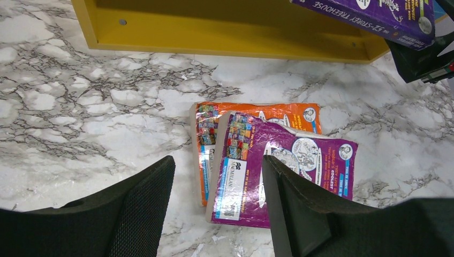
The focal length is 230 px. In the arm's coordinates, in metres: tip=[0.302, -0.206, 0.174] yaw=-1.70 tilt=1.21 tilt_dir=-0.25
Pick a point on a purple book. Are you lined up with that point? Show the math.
Purple book: at (319, 155)
Spot straight below the gripper: (180, 183)
Gap right in the picture ≈ 0.173 m
Gap up in the picture ≈ 0.037 m
Picture right, in the arm's axes = (cos(yaw), sin(yaw)) = (cos(-1.70), sin(-1.70)) = (-0.129, -0.992)
Picture up, in the arm's axes = (-sin(yaw), cos(yaw)) = (0.992, -0.129)
Move = gap right × picture right + gap up × picture up = 0.173 × (-0.129, -0.992) + 0.037 × (0.992, -0.129) = (0.014, -0.176) m
Goal = tip + move = (0.302, -0.206) + (0.014, -0.176) = (0.316, -0.382) m
Distance to move = √(0.014² + (-0.176)²) = 0.177 m
Lined up (within 0.02 m)? 0.177 ≥ 0.02, so no
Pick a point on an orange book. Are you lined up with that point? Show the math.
Orange book: at (295, 115)
Spot straight below the gripper: (180, 183)
Gap right in the picture ≈ 0.161 m
Gap up in the picture ≈ 0.104 m
Picture right, in the arm's axes = (cos(yaw), sin(yaw)) = (cos(-1.70), sin(-1.70)) = (-0.129, -0.992)
Picture up, in the arm's axes = (-sin(yaw), cos(yaw)) = (0.992, -0.129)
Move = gap right × picture right + gap up × picture up = 0.161 × (-0.129, -0.992) + 0.104 × (0.992, -0.129) = (0.082, -0.173) m
Goal = tip + move = (0.302, -0.206) + (0.082, -0.173) = (0.384, -0.379) m
Distance to move = √(0.082² + (-0.173)²) = 0.191 m
Lined up (within 0.02 m)? 0.191 ≥ 0.02, so no
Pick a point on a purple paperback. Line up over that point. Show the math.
Purple paperback: at (399, 20)
Spot straight below the gripper: (180, 183)
Gap right in the picture ≈ 0.218 m
Gap up in the picture ≈ 0.179 m
Picture right, in the arm's axes = (cos(yaw), sin(yaw)) = (cos(-1.70), sin(-1.70)) = (-0.129, -0.992)
Picture up, in the arm's axes = (-sin(yaw), cos(yaw)) = (0.992, -0.129)
Move = gap right × picture right + gap up × picture up = 0.218 × (-0.129, -0.992) + 0.179 × (0.992, -0.129) = (0.149, -0.239) m
Goal = tip + move = (0.302, -0.206) + (0.149, -0.239) = (0.451, -0.445) m
Distance to move = √(0.149² + (-0.239)²) = 0.282 m
Lined up before the move (within 0.02 m)? 0.282 ≥ 0.02, so no
